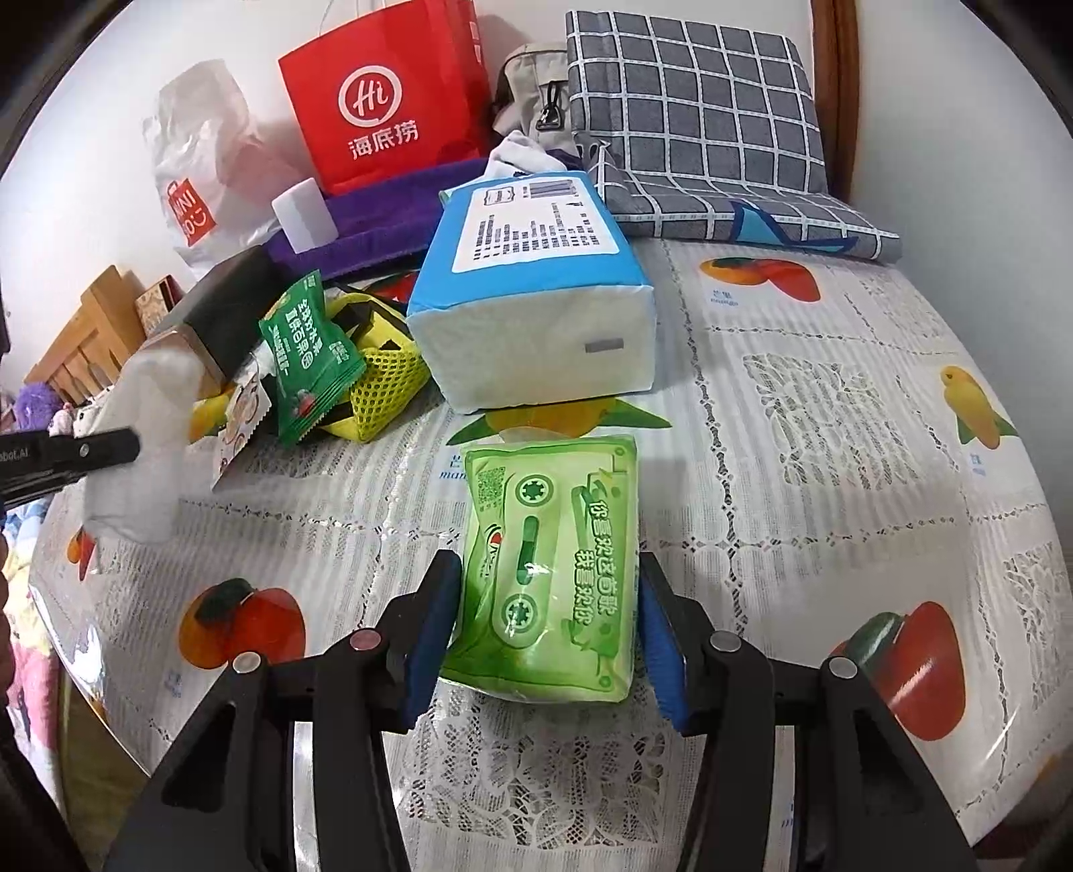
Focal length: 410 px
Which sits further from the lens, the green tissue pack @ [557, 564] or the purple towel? purple towel
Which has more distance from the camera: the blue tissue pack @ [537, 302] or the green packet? green packet
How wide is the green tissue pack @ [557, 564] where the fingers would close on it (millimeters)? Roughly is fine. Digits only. 45
